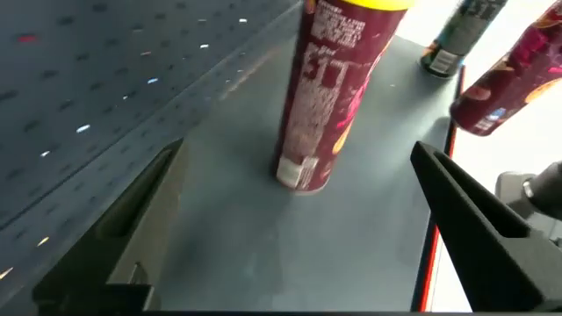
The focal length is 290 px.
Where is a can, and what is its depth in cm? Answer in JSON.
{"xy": [523, 75], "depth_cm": 34.3}
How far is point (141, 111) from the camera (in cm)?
27.4
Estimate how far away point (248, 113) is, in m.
0.37
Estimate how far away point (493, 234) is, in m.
0.08
